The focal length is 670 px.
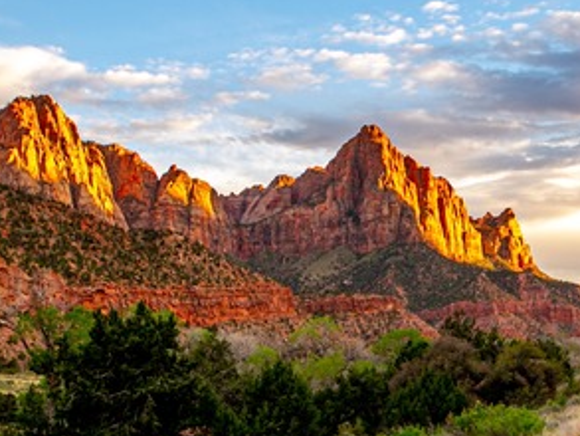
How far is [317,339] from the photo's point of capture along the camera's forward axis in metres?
75.0

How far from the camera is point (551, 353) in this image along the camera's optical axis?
47678mm

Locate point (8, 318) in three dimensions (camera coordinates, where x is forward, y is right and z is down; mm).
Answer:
(74659, -27063, 9934)

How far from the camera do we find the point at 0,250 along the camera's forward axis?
78135 millimetres

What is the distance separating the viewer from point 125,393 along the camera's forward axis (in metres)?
35.4

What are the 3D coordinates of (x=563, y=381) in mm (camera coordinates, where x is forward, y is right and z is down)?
(43720, 18840, 11190)

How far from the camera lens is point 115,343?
35808mm

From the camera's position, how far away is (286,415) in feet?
122

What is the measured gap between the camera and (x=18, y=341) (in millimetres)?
76730

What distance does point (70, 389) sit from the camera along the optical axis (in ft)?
117

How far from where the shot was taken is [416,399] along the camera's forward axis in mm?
31971

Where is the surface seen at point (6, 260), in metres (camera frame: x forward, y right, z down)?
(77.01, -28.18, 4.30)
